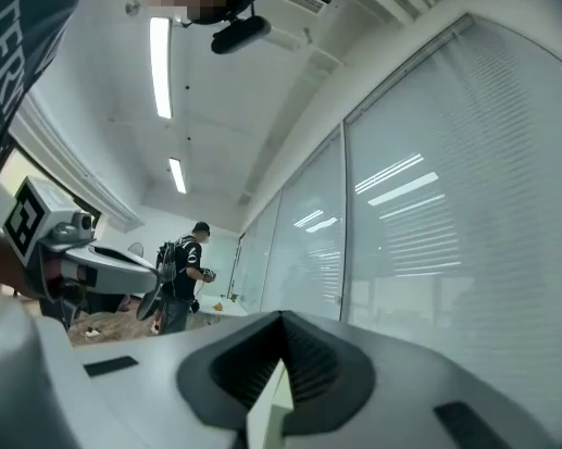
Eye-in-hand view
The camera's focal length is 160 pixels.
**Question:** Give me the depth of the point at [179, 138]. [meters]
**Answer:** 2.6

**Question:** Figure out whether the point at [212, 184] or the point at [410, 240] is nearer the camera.
**Answer:** point at [410, 240]

**Question:** Now determine: the point at [242, 150] or the point at [190, 226], which is farther from the camera?
**Answer:** point at [190, 226]

**Question:** Depth of the point at [212, 246] from the viewer? [meters]
**Answer:** 4.1

